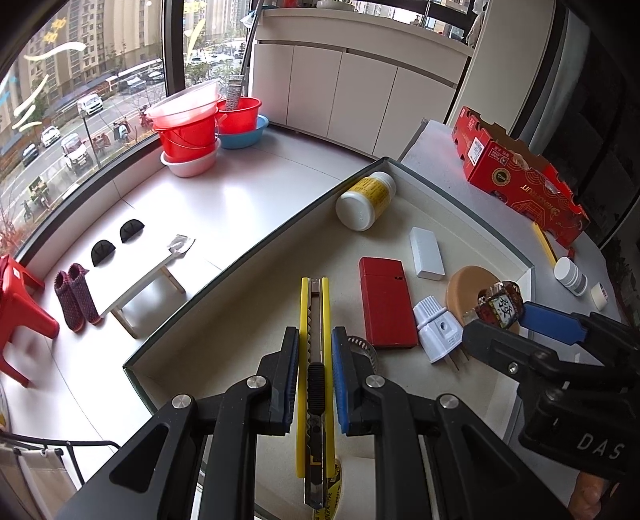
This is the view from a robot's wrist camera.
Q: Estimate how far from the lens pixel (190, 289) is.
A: Around 0.745 metres.
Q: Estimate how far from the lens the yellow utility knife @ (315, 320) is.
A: Around 0.128 metres.
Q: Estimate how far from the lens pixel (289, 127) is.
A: Around 1.347 metres.
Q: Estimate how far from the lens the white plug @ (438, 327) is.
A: Around 0.146 metres.
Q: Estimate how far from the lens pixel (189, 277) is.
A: Around 0.770 metres.
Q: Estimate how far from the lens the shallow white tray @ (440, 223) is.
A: Around 0.237 metres.
